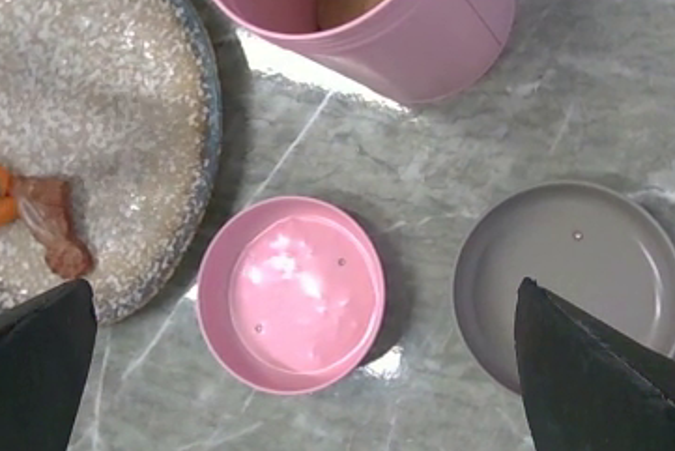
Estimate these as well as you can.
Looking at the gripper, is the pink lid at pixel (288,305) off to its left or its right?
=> Left
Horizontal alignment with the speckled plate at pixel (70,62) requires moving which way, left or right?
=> Left
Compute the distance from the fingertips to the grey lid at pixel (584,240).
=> Roughly 10.6 inches
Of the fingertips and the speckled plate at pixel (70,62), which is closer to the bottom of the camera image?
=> The fingertips
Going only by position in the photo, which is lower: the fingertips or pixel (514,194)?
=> The fingertips
